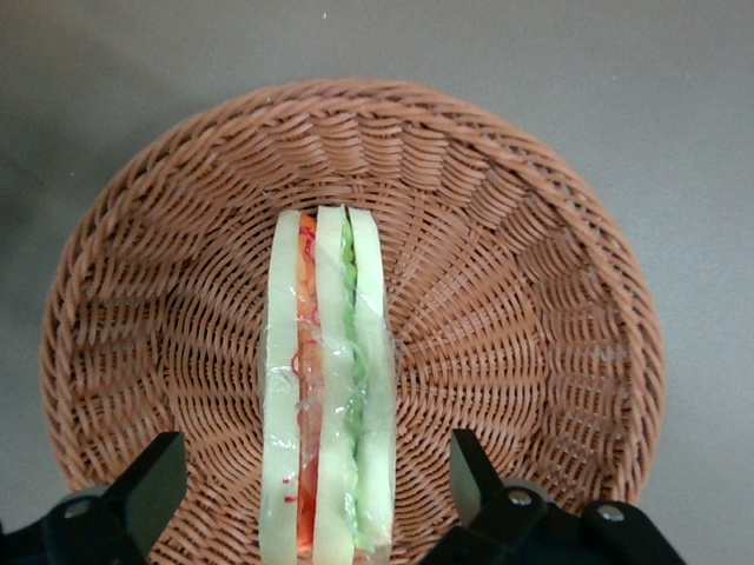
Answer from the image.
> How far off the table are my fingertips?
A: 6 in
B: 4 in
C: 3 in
B
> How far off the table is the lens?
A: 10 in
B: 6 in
A
